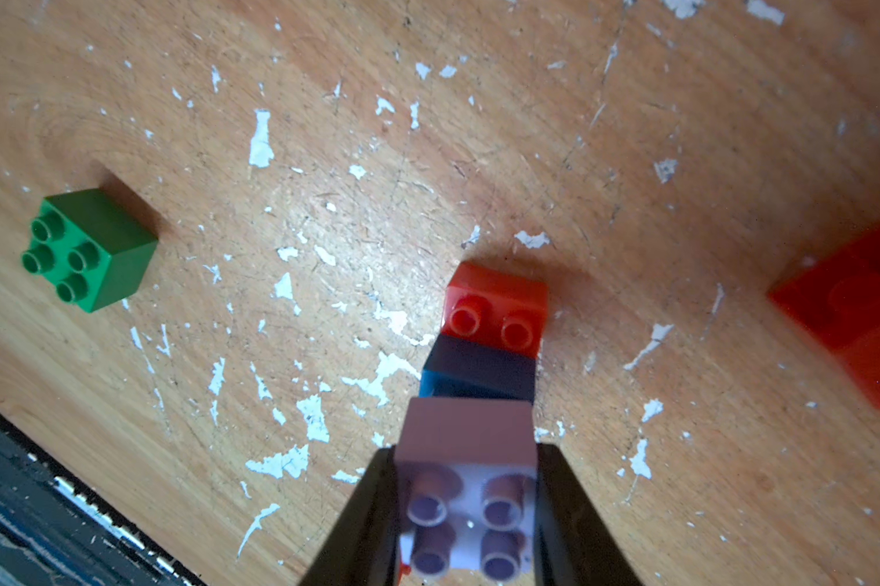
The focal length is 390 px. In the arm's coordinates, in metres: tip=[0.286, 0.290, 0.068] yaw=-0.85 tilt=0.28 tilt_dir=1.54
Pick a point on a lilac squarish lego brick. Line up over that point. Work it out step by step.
Lilac squarish lego brick: at (468, 508)
Where the gripper would land: (470, 468)
Error right in the picture ≈ 0.001 m
Error up in the picture ≈ -0.003 m
Picture right, in the arm's axes = (cos(yaw), sin(yaw)) = (cos(-0.85), sin(-0.85)) = (0.660, -0.751)
Picture up, in the arm's axes = (-sin(yaw), cos(yaw)) = (0.751, 0.660)
Move = error right · picture right + error up · picture up = 0.001 · (0.660, -0.751) + (-0.003) · (0.751, 0.660) = (-0.002, -0.003) m
Target = tip + move = (0.286, 0.290) + (-0.002, -0.003) = (0.284, 0.287) m
Distance to move = √((-0.002)² + (-0.003)²) = 0.004 m
Lined up before the move (within 0.02 m)? 0.004 < 0.02, so yes
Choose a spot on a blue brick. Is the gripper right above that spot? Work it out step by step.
Blue brick: at (476, 373)
Where the gripper would land: (470, 468)
Error right in the picture ≈ -0.003 m
Error up in the picture ≈ 0.012 m
Picture right, in the arm's axes = (cos(yaw), sin(yaw)) = (cos(-0.85), sin(-0.85)) = (0.660, -0.751)
Picture up, in the arm's axes = (-sin(yaw), cos(yaw)) = (0.751, 0.660)
Move = error right · picture right + error up · picture up = -0.003 · (0.660, -0.751) + 0.012 · (0.751, 0.660) = (0.007, 0.010) m
Target = tip + move = (0.286, 0.290) + (0.007, 0.010) = (0.293, 0.300) m
Distance to move = √(0.007² + 0.010²) = 0.012 m
Lined up (within 0.02 m)? 0.012 < 0.02, so yes
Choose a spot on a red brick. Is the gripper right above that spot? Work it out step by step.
Red brick: at (495, 307)
Where the gripper would land: (470, 468)
Error right in the picture ≈ 0.001 m
Error up in the picture ≈ 0.025 m
Picture right, in the arm's axes = (cos(yaw), sin(yaw)) = (cos(-0.85), sin(-0.85)) = (0.660, -0.751)
Picture up, in the arm's axes = (-sin(yaw), cos(yaw)) = (0.751, 0.660)
Move = error right · picture right + error up · picture up = 0.001 · (0.660, -0.751) + 0.025 · (0.751, 0.660) = (0.019, 0.016) m
Target = tip + move = (0.286, 0.290) + (0.019, 0.016) = (0.305, 0.306) m
Distance to move = √(0.019² + 0.016²) = 0.025 m
Lined up (within 0.02 m)? 0.025 ≥ 0.02, so no
